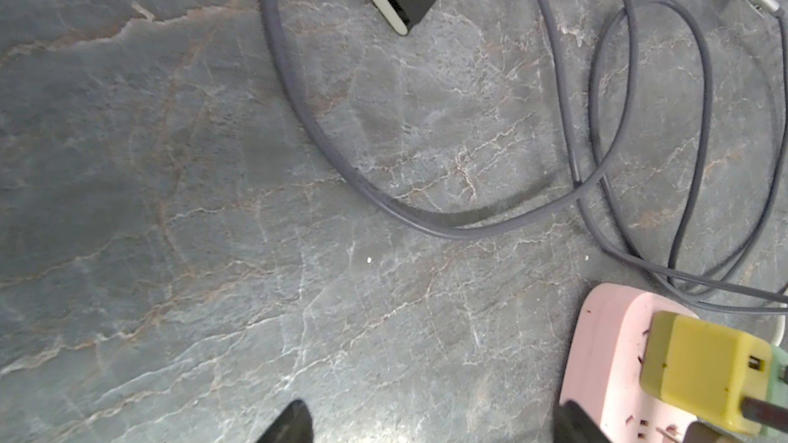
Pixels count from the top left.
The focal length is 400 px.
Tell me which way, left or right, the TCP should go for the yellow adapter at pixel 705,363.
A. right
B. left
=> A
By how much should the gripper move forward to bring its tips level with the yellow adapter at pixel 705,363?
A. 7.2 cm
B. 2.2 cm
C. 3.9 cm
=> A
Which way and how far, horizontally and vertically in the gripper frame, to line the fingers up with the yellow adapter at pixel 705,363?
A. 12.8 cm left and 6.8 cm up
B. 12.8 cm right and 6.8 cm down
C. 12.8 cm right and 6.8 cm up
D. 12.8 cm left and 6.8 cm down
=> B
